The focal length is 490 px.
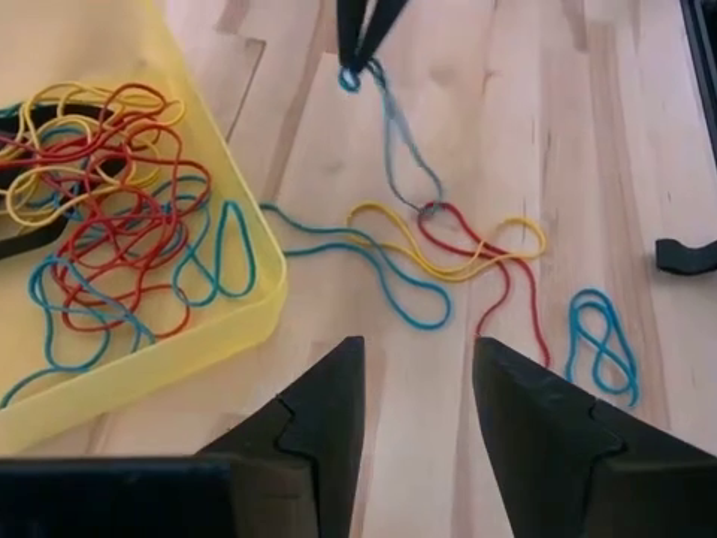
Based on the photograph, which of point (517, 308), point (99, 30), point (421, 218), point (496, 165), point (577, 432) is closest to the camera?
point (577, 432)

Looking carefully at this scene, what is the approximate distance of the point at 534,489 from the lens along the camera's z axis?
0.074 m

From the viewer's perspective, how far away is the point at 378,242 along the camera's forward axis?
12.24 inches

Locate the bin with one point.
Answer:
(232, 202)

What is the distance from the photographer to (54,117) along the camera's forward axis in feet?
1.052

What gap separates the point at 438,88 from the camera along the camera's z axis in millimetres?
378

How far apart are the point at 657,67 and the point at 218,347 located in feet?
1.395

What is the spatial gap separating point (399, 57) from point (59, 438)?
347 mm

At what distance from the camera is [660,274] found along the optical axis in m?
0.314

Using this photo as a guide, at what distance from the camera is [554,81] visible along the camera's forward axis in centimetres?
39.1

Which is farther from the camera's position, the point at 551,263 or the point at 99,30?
the point at 99,30

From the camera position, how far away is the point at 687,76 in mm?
406

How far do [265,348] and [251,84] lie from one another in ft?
0.678

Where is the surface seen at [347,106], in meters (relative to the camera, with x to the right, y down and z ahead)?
(-0.008, -0.121, 0.363)

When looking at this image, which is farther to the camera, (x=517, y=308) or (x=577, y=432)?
(x=517, y=308)

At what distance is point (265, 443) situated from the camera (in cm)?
6.1

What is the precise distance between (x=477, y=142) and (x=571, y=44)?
153 millimetres

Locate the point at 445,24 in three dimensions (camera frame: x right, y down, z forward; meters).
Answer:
(0.075, -0.210, 0.413)
